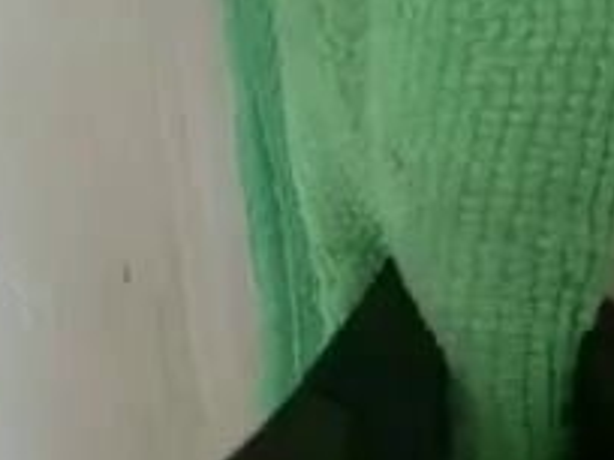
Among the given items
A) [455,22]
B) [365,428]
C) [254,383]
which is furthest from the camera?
[254,383]

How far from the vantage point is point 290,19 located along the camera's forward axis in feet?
0.348

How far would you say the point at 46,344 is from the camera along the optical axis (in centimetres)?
14.0

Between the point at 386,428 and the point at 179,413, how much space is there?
0.063 metres

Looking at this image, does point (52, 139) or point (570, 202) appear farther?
point (52, 139)

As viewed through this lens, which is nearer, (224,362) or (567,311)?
(567,311)

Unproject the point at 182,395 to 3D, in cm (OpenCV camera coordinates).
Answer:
(-1.6, 2.1, 12.9)

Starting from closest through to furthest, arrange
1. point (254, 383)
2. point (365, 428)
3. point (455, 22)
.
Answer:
point (365, 428)
point (455, 22)
point (254, 383)

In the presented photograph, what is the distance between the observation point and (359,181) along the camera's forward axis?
0.331 ft

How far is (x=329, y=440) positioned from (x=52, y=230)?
79mm

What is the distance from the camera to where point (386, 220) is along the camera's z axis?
0.094 meters

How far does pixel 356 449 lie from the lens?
0.222 feet

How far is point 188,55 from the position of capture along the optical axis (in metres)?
0.124

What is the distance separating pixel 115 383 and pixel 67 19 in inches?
1.94

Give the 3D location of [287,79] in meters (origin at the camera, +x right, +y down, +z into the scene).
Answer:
(-0.002, -0.017, 0.110)

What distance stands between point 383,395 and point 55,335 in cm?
7.4

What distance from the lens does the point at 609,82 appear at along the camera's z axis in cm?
8.8

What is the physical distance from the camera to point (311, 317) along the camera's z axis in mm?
113

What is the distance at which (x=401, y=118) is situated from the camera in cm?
9.3

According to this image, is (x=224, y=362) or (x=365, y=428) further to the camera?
(x=224, y=362)

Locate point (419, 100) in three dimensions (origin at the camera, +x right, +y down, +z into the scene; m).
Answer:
(0.011, -0.012, 0.092)

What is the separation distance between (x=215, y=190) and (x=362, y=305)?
0.034 m

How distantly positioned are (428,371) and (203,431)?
5.3 cm
